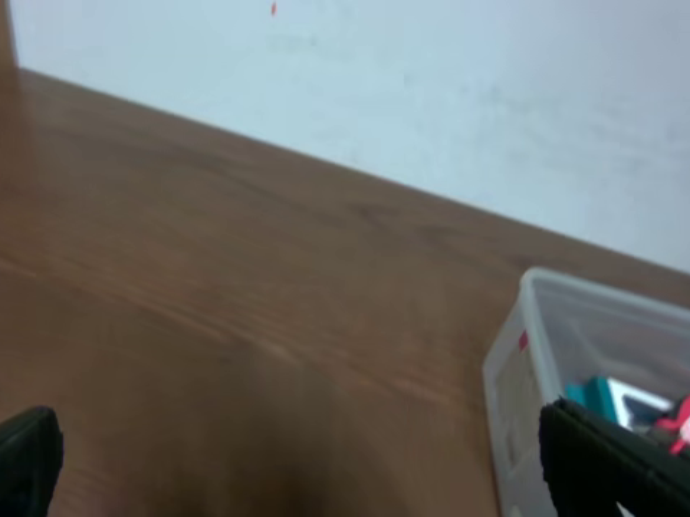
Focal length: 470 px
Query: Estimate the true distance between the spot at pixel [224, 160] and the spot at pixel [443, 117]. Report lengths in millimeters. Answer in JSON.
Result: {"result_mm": 277}
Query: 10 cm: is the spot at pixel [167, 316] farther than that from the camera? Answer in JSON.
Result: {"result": true}
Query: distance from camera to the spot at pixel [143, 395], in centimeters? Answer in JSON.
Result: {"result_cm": 30.3}
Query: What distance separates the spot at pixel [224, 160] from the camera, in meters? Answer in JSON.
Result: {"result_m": 0.573}
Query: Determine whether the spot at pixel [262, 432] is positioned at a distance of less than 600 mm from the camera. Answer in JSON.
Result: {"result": true}
